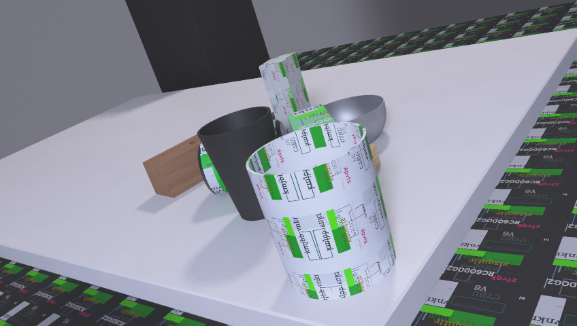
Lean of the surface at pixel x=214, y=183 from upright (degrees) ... 15°
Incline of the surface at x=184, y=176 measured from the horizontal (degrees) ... 90°
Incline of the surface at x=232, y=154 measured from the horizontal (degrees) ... 83°
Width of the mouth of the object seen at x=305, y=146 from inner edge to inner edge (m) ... 0.09 metres
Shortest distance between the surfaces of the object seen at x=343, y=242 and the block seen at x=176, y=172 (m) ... 0.30 metres
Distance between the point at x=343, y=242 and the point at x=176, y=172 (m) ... 0.39 metres
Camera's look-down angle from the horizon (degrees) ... 20°
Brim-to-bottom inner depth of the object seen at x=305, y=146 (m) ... 0.11 metres
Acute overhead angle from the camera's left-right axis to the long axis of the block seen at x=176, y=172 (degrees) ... 44°
